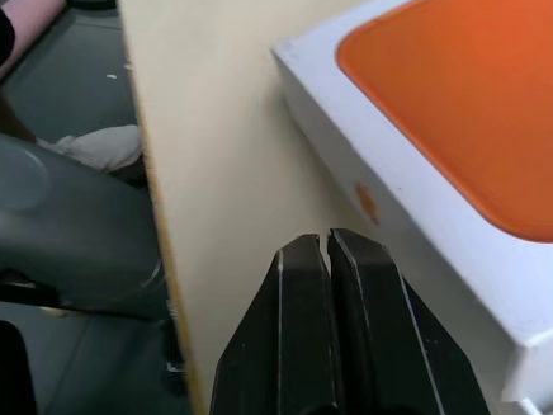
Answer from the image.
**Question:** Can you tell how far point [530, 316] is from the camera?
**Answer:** 8.5 cm

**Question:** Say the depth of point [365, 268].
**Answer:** 7.4 cm

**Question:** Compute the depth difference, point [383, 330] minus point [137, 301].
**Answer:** -35.0 cm

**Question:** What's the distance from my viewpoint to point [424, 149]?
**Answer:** 11.0 cm

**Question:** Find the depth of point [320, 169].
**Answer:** 15.5 cm

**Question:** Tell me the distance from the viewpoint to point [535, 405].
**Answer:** 10.1 cm

